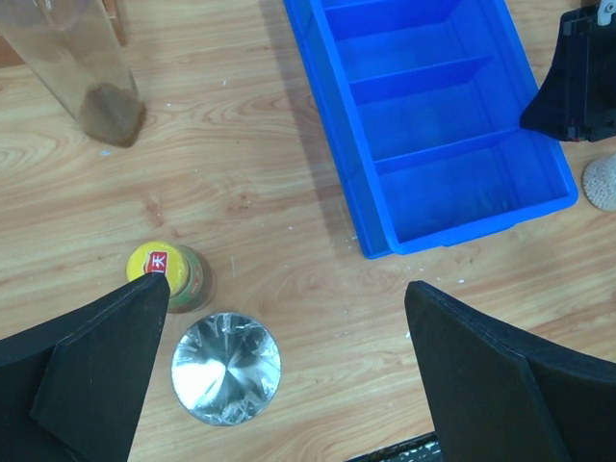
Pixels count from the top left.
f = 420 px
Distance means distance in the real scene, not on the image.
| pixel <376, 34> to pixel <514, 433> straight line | 48.5 centimeters |
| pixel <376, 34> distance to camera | 48.3 centimeters |
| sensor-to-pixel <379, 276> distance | 44.2 centimeters |
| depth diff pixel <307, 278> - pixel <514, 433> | 34.8 centimeters |
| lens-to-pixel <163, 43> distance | 44.4 centimeters |
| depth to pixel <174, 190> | 41.9 centimeters |
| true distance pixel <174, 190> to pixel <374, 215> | 20.3 centimeters |
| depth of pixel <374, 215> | 37.0 centimeters |
